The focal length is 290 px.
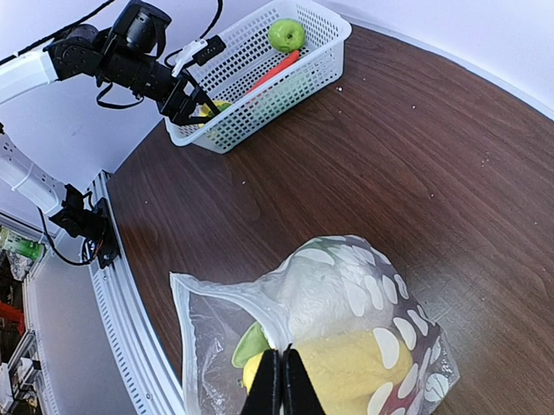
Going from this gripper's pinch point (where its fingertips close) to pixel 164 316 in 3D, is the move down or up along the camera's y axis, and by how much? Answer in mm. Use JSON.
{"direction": "down", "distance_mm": 133}

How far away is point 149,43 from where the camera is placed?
0.33 m

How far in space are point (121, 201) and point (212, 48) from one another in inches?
16.79

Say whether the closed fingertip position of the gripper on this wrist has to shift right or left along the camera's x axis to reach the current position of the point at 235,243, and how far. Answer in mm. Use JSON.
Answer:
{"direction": "left", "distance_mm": 73}

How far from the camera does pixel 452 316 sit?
28.5 cm

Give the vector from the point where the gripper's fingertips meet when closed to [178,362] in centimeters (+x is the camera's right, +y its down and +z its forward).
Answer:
(-16.4, 19.5, 30.9)

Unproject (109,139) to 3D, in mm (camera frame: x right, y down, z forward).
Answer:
(-475, -183, 704)

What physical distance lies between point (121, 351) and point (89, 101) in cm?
59.0

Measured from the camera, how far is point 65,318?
0.57m

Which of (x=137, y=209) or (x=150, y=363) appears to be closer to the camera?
(x=150, y=363)

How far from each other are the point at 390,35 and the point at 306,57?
23.6 cm

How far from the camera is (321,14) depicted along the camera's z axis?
1.467 ft

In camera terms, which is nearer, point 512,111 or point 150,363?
point 512,111

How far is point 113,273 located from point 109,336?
0.14m

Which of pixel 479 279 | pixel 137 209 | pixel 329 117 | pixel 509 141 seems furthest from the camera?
pixel 137 209

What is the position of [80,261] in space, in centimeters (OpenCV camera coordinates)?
(-51.2, 14.2, 61.9)

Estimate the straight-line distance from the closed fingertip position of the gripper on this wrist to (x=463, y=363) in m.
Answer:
0.29

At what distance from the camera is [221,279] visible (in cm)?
43.1

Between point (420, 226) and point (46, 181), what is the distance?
25.49 inches

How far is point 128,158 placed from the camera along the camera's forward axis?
0.69 meters

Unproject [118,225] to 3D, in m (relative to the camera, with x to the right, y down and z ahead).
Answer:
(-0.372, 0.045, 0.600)

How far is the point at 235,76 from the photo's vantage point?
618 millimetres

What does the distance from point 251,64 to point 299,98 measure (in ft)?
0.66

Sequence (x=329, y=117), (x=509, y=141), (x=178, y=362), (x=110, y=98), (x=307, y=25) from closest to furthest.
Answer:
(x=509, y=141)
(x=178, y=362)
(x=329, y=117)
(x=307, y=25)
(x=110, y=98)

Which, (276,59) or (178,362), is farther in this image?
(276,59)

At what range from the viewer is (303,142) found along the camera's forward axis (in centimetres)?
47.3

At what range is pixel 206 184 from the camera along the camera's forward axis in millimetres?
526
